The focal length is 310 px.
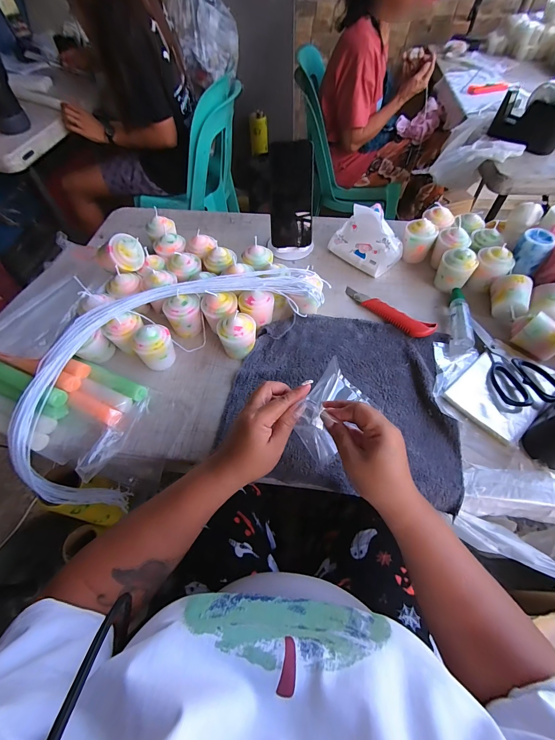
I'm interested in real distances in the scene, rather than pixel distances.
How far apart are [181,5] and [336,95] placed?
3.283 feet

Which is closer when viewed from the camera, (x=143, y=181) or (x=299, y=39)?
(x=143, y=181)

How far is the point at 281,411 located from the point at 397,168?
1.323 metres

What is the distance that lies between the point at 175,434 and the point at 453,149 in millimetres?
1152

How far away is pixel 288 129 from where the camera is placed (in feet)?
5.910

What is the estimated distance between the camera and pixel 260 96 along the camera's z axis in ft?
5.507

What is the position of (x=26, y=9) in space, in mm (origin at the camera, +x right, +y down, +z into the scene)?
(-1184, -1702, 1464)

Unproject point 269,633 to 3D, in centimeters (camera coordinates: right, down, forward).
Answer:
(-0.6, 18.8, 22.1)

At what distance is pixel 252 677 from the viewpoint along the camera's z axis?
0.667 ft

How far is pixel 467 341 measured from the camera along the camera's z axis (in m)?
0.490

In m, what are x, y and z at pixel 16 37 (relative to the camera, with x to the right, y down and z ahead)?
(-1.121, -1.432, 1.335)

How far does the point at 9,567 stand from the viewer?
41.12 inches

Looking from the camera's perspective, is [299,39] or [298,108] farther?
[298,108]

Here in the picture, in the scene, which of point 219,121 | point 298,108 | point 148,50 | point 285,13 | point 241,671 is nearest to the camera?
point 241,671

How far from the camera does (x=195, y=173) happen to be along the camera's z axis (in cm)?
116.0

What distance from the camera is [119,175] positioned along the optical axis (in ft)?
4.054

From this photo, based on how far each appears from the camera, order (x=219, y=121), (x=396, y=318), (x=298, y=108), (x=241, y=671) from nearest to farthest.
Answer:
(x=241, y=671) < (x=396, y=318) < (x=219, y=121) < (x=298, y=108)

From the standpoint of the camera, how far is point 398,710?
0.617ft

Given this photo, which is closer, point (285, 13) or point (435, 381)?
point (435, 381)

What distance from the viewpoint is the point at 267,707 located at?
193 mm

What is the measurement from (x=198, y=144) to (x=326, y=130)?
0.477 meters

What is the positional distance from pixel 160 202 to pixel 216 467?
4.484ft

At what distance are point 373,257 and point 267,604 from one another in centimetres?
55.8
